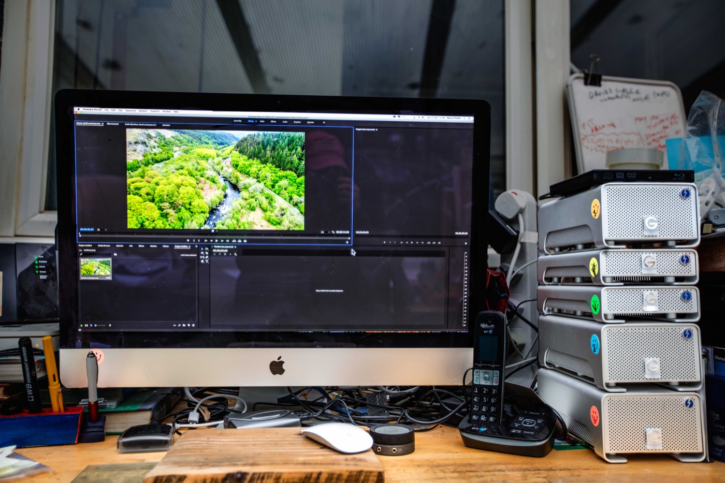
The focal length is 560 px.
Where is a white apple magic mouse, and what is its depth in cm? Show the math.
Position in the image: (340, 437)
Opposite edges: (302, 429), (372, 442)
Apparent size = sqrt((372 - 302)^2 + (442 - 429)^2) = 71 px
Real size ≈ 9.3 cm
Distance from the camera = focal length * real size / apparent size = 560 * 9.3 / 71 = 73.4 cm
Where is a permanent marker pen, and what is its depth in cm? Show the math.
Position in the image: (30, 375)
Opposite edges: (23, 337), (34, 412)
Apparent size = sqrt((34 - 23)^2 + (412 - 337)^2) = 76 px
Real size ≈ 10.9 cm
Distance from the camera = focal length * real size / apparent size = 560 * 10.9 / 76 = 80.3 cm
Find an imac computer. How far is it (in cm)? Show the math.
Position in the image: (269, 239)
Opposite edges: (59, 235), (487, 239)
Apparent size = sqrt((487 - 59)^2 + (239 - 235)^2) = 428 px
Real size ≈ 65.6 cm
Distance from the camera = focal length * real size / apparent size = 560 * 65.6 / 428 = 85.8 cm
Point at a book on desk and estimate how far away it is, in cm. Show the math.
Position in the image: (141, 408)
Opposite edges: (106, 423), (180, 391)
Apparent size = sqrt((180 - 106)^2 + (423 - 391)^2) = 81 px
Real size ≈ 12.5 cm
Distance from the camera = focal length * real size / apparent size = 560 * 12.5 / 81 = 86.4 cm
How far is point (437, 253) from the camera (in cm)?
87.1
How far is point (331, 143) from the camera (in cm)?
86.4
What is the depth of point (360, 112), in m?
0.868
